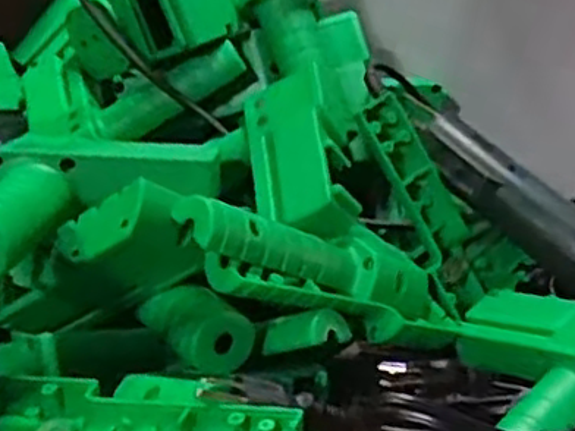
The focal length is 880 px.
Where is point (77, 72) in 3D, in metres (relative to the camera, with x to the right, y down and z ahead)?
(-0.139, -0.096, 0.639)

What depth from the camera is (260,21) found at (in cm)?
59.6

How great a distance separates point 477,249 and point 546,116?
282mm

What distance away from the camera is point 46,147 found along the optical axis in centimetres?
47.4

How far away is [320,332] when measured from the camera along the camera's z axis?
1.404ft

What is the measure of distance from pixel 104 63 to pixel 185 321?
27.1 centimetres

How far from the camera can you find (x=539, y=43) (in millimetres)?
733

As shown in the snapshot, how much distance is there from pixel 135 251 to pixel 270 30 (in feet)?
0.748

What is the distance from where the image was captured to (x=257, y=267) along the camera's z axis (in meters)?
0.418

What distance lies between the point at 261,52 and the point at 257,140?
10.6 centimetres

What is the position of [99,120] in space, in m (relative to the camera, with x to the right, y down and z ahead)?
(-0.117, -0.060, 0.601)

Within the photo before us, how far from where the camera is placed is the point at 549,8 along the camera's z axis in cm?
69.8

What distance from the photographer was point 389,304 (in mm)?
470

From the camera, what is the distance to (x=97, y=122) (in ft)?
1.968

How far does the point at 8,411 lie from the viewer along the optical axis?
16.51 inches

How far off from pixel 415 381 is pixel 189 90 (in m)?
0.238

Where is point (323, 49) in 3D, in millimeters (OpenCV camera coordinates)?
(27, -110, 597)

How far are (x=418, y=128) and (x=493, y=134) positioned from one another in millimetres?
310
